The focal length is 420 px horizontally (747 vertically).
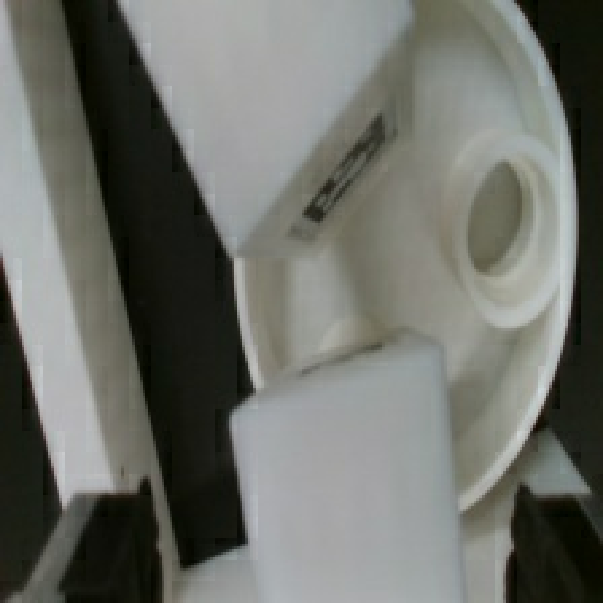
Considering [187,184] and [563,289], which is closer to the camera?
[563,289]

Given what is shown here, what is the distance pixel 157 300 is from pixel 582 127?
15.8 cm

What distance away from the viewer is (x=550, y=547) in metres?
0.070

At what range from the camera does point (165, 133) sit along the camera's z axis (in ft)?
0.519

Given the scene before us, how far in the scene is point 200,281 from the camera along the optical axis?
0.165 m

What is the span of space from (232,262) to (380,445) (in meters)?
0.104

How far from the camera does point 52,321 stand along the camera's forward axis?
0.139 meters

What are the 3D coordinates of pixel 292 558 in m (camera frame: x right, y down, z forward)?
(-0.002, 0.025, 0.073)

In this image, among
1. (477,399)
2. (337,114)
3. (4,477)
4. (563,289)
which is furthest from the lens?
(4,477)

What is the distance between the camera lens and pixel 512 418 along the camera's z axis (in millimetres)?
138

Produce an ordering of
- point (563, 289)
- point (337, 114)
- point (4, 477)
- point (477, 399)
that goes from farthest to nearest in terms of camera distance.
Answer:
1. point (4, 477)
2. point (477, 399)
3. point (563, 289)
4. point (337, 114)

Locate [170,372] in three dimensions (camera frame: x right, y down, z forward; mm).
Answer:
(-54, 17, 170)

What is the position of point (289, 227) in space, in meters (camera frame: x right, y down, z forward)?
(-0.003, -0.008, 0.086)

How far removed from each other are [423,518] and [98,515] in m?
0.056

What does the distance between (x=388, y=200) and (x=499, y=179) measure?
38mm

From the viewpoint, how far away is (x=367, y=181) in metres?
0.121

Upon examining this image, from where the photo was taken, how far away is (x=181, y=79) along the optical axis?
0.065 m

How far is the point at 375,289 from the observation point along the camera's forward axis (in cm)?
15.5

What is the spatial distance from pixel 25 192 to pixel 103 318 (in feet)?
0.110

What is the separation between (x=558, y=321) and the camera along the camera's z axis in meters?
0.128

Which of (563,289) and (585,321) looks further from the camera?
(585,321)

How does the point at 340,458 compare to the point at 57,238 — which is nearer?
the point at 340,458

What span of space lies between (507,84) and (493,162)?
0.067 ft
